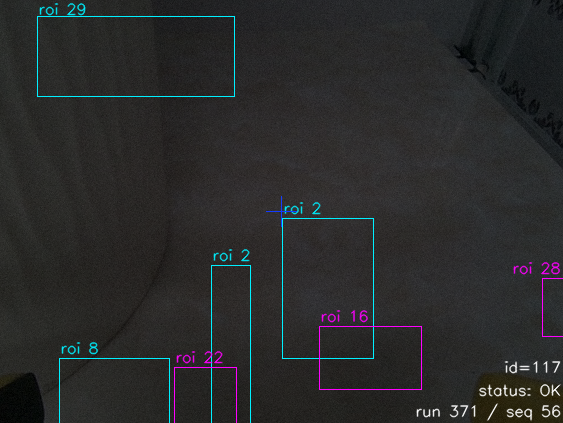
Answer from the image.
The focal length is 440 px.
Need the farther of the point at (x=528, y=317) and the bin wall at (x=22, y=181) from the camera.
I think the point at (x=528, y=317).
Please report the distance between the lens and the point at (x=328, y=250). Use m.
Somewhere near 0.236 metres.
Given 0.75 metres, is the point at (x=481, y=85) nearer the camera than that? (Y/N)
Y.
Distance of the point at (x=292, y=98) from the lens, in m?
Estimated at 0.350 metres.
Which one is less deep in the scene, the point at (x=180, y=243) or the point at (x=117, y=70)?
The point at (x=117, y=70) sits closer.
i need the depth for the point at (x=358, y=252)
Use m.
Looks like 0.236 metres.
